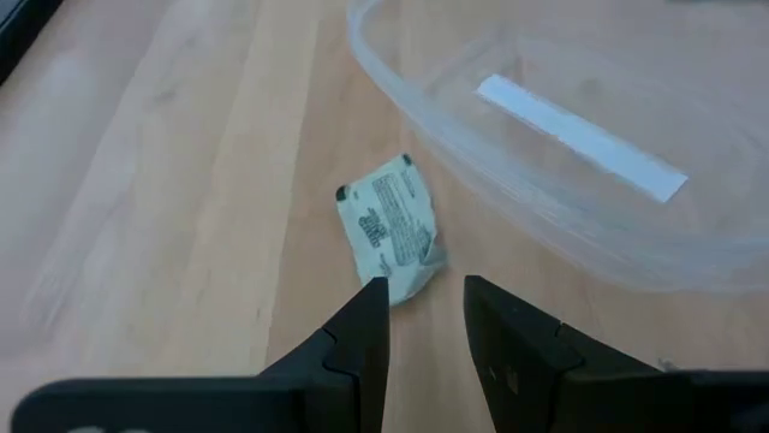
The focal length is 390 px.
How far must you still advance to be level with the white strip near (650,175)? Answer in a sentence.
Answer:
Ignoring sideways offset, the white strip near (650,175) is ahead of the fingertips along the tool axis by 2.5 cm.
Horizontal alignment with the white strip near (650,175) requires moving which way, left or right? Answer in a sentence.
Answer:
Aligning the TCP with the white strip near (650,175) requires a shift to the right.
